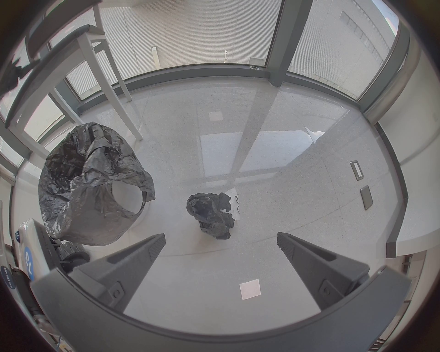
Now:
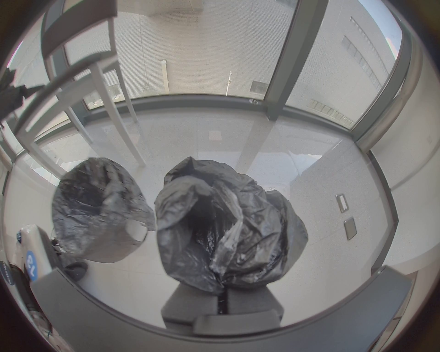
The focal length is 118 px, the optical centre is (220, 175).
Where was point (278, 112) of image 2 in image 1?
[282, 78]
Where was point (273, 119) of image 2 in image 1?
[277, 86]
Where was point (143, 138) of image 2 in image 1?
[138, 115]
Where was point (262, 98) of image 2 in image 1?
[263, 64]
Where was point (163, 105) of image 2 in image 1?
[157, 81]
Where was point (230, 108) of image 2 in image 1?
[230, 78]
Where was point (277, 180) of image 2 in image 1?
[290, 145]
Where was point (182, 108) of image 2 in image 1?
[178, 81]
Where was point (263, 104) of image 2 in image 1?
[265, 70]
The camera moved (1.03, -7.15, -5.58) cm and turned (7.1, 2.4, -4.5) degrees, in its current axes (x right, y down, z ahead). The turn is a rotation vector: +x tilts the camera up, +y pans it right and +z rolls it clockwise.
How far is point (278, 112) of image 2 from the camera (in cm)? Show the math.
Same point in image 1: (282, 78)
Lens distortion: too large to triangulate
Depth ~ 70.9 cm
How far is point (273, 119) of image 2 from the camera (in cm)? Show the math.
Same point in image 1: (277, 86)
Lens distortion: too large to triangulate
Depth ~ 75.9 cm
